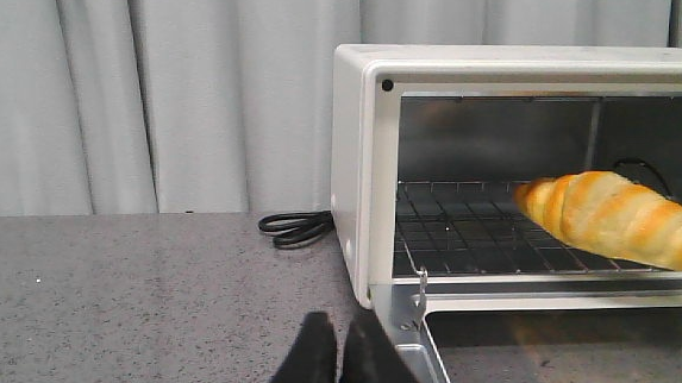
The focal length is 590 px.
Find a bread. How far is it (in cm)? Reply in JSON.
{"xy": [604, 214], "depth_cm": 39.8}
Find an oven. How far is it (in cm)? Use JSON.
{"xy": [571, 359], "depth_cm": 41.5}
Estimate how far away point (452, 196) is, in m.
0.606
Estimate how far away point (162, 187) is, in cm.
68.8
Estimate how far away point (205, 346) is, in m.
0.426
